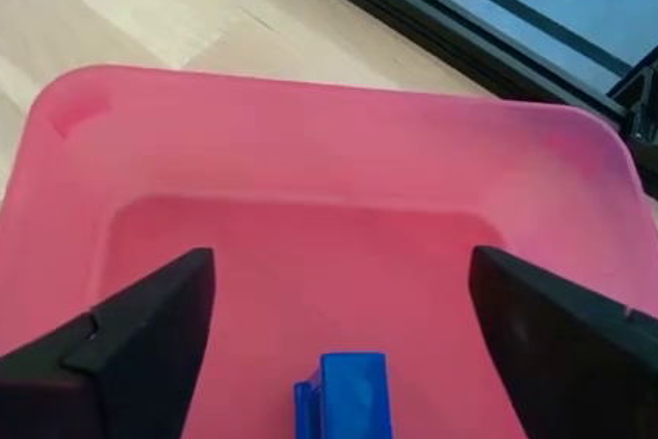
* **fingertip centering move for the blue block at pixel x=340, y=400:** 2 mm to the left and 33 mm down.
